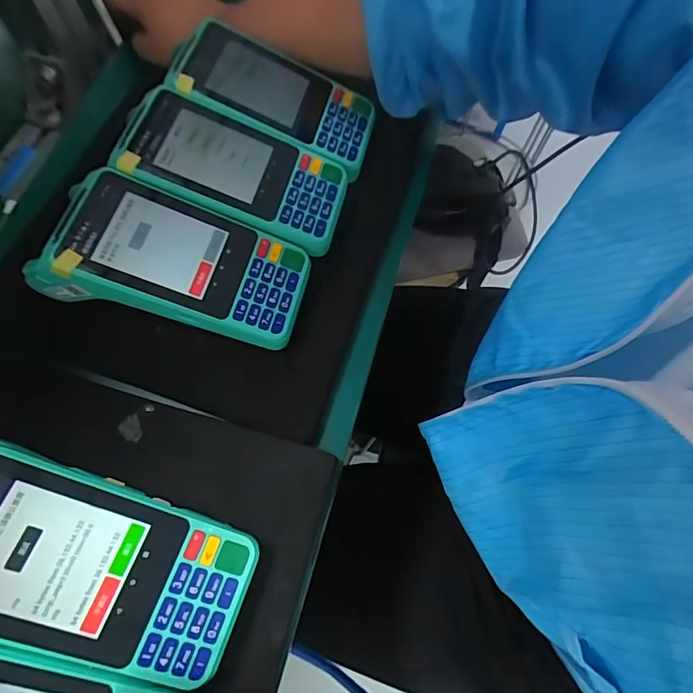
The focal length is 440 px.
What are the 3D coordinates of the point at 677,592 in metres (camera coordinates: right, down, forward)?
(0.109, 0.081, 0.147)

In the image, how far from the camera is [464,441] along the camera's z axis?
23.6 centimetres

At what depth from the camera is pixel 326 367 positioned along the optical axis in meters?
0.31

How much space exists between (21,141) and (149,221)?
0.20m

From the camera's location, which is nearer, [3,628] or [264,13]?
[3,628]

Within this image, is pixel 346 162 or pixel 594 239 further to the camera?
pixel 346 162

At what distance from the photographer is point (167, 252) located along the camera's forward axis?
0.904 ft

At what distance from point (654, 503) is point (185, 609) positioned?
212 mm

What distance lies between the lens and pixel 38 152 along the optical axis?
370 mm

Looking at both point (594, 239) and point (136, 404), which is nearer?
point (594, 239)

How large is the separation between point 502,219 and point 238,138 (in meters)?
0.45

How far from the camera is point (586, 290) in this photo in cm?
22.7

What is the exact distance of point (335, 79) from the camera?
35.7cm

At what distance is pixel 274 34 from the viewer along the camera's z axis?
0.37 metres

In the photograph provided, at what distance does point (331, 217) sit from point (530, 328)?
156 millimetres

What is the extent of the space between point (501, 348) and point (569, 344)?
1.59 inches

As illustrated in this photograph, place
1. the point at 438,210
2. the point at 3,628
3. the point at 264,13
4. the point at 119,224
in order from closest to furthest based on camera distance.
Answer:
the point at 3,628 → the point at 119,224 → the point at 264,13 → the point at 438,210

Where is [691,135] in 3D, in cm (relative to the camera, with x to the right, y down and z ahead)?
(14.8, -9.1, 19.1)

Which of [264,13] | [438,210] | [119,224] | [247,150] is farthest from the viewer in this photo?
[438,210]

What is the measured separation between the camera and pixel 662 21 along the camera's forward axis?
208mm

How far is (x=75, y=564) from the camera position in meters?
0.21

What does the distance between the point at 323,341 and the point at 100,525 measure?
0.561ft

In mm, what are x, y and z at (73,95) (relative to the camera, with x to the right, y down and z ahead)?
(-233, -214, 378)
